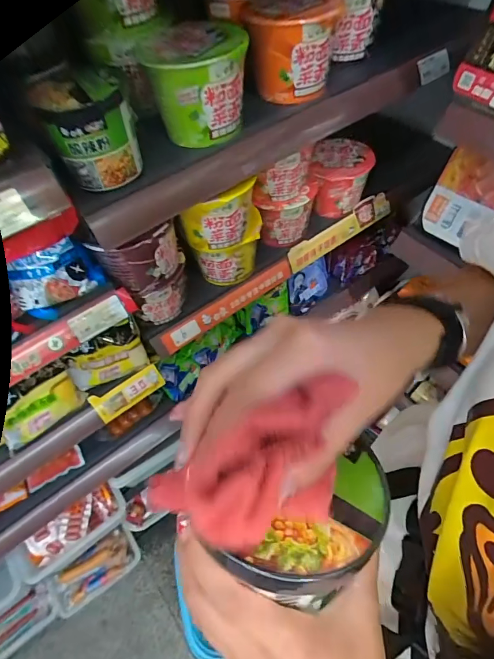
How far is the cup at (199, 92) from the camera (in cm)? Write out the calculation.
Opposite edges: (192, 21), (192, 148)
Physical size ≈ 17.5 cm
Apparent size = 148 - 21 = 127 px
Focal length ≈ 390 px
Depth = focal length · physical size / apparent size = 390 · 17.5 / 127 = 53.7 cm
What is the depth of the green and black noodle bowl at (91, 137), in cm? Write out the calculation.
Opposite edges: (60, 66), (126, 185)
Physical size ≈ 16.8 cm
Apparent size = √((126 - 60)² + (185 - 66)²) = 136 px
Depth = focal length · physical size / apparent size = 390 · 16.8 / 136 = 48.2 cm
